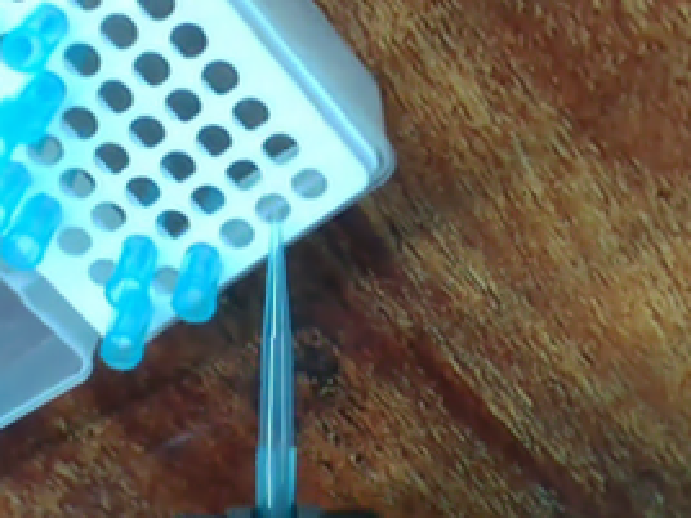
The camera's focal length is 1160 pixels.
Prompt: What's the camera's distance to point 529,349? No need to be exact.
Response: 34 centimetres

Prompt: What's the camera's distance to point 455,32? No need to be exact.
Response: 30 centimetres

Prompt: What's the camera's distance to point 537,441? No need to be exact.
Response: 36 centimetres

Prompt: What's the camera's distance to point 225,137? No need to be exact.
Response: 25 centimetres

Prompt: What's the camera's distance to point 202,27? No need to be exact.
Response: 24 centimetres

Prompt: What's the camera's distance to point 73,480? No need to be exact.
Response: 37 centimetres

